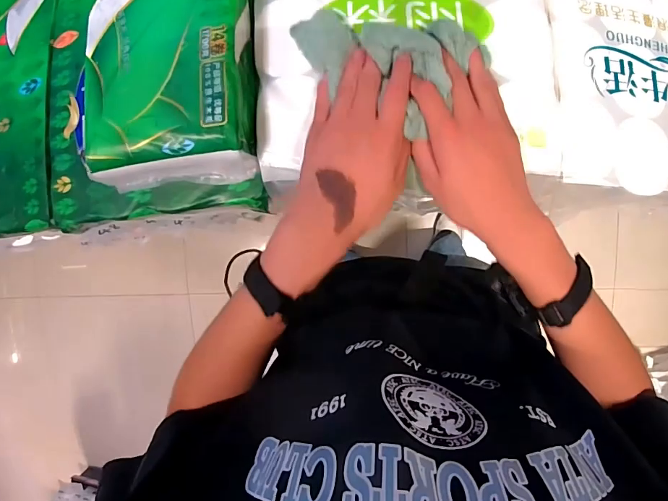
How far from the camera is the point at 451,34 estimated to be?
335 millimetres

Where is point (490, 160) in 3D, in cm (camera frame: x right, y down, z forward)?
(12.3, -7.4, 33.4)

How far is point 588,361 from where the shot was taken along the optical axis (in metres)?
0.333

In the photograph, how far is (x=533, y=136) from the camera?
36.7cm

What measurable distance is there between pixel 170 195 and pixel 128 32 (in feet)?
0.651

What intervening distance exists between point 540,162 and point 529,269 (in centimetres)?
10.7

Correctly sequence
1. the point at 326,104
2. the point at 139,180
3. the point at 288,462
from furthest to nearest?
the point at 139,180 → the point at 326,104 → the point at 288,462

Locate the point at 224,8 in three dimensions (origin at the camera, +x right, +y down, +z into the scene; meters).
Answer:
(-0.097, -0.217, 0.345)

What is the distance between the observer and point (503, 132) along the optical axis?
343 mm

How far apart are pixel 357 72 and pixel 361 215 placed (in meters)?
0.127

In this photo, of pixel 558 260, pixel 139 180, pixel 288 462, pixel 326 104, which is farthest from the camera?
pixel 139 180

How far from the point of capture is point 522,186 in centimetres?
33.6

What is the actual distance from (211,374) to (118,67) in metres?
0.297

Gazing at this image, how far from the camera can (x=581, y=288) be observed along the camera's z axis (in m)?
0.332

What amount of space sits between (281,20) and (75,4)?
0.348 meters

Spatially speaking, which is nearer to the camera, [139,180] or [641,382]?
[641,382]

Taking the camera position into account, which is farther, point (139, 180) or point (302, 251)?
point (139, 180)

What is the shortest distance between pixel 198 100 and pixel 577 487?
405 millimetres

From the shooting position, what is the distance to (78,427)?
199.8 cm

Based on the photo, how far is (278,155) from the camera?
1.292 ft

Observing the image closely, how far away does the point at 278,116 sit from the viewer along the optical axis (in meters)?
0.392

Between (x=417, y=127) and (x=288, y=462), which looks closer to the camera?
(x=288, y=462)

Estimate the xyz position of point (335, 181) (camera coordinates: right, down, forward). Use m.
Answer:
(0.001, -0.052, 0.334)
